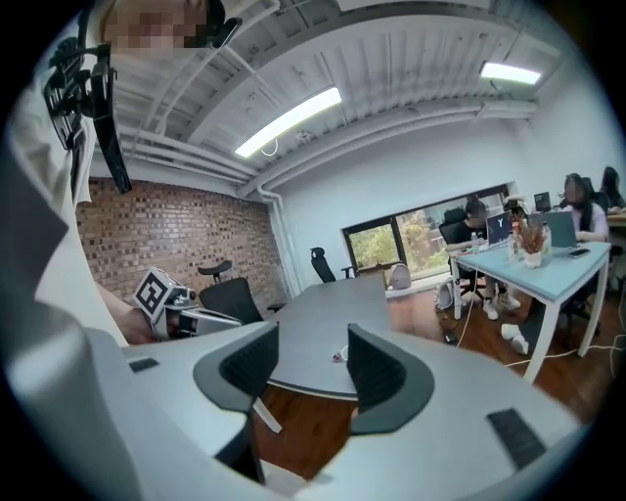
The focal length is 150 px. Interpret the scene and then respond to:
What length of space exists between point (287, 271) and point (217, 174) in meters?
2.04

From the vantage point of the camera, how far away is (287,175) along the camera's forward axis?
7.115ft

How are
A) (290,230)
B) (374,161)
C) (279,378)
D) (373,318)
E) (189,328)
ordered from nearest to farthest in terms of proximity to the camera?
(189,328) → (279,378) → (373,318) → (374,161) → (290,230)

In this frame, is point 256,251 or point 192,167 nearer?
point 192,167

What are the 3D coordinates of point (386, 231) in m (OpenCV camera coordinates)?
(1.228, -0.289, 2.361)

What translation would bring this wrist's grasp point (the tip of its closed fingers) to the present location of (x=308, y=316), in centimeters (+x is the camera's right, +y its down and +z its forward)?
(-3.1, 37.5, 76.9)

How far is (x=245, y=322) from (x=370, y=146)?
3004mm

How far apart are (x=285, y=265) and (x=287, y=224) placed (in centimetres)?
81.6

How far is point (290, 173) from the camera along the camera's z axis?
2.15m

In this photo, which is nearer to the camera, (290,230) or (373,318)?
(373,318)

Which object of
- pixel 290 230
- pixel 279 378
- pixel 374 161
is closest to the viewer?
pixel 279 378

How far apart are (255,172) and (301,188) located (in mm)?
869

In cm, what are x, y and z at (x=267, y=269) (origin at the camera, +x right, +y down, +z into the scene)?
(-83.3, 37.5, 252.2)

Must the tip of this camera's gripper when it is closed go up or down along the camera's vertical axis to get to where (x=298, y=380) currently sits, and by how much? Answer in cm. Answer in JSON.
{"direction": "down", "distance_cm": 37.7}

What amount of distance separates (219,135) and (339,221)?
2.18 m

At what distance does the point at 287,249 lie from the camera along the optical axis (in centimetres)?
264.0

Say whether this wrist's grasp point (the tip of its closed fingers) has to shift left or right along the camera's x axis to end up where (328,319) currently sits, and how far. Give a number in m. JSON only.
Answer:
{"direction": "right", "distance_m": 0.081}

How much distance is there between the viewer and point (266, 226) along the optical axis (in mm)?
2766

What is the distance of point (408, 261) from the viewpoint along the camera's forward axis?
2.29 m

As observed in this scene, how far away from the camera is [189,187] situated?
147.5 cm

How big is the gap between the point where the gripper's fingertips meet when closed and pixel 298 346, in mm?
613

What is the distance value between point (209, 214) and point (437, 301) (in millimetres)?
3090

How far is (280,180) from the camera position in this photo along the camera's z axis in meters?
2.22

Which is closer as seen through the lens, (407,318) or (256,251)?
(407,318)

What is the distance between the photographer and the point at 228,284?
1.22m

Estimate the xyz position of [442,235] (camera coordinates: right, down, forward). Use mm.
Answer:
(1656, -169, 1560)

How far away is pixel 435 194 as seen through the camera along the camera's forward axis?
189.8 cm
